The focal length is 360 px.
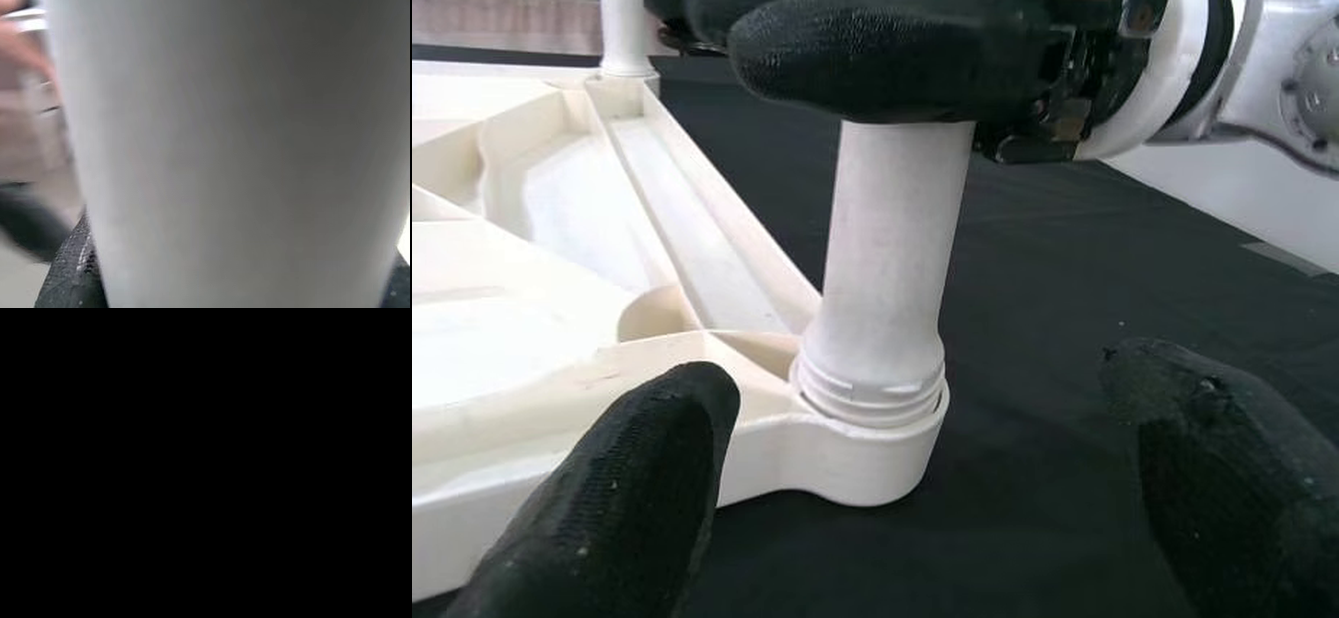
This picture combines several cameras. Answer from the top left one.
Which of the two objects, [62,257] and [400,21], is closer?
[400,21]

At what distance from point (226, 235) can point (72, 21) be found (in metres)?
0.037

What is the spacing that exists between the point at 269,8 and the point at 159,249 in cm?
3.9

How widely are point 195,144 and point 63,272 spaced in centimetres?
3.6

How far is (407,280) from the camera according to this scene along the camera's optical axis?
0.221ft

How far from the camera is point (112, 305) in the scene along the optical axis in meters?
0.063

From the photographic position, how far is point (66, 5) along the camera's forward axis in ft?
0.145

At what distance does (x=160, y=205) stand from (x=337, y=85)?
29 mm

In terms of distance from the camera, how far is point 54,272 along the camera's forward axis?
0.063 meters

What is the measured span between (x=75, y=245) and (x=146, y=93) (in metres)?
0.037

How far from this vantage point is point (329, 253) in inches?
2.22

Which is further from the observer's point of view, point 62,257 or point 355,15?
point 62,257

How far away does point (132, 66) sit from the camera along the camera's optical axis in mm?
44

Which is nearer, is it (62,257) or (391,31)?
(391,31)

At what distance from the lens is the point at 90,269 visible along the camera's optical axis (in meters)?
0.063

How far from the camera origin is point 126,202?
56mm

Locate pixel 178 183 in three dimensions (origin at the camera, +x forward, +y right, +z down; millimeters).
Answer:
(51, -4, 4)

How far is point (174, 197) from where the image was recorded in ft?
0.170

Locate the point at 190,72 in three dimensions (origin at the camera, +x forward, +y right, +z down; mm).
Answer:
(43, -2, -10)

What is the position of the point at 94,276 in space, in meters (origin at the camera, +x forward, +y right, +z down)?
(0.063, -0.019, 0.021)

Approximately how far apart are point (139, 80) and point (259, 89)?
0.015 meters
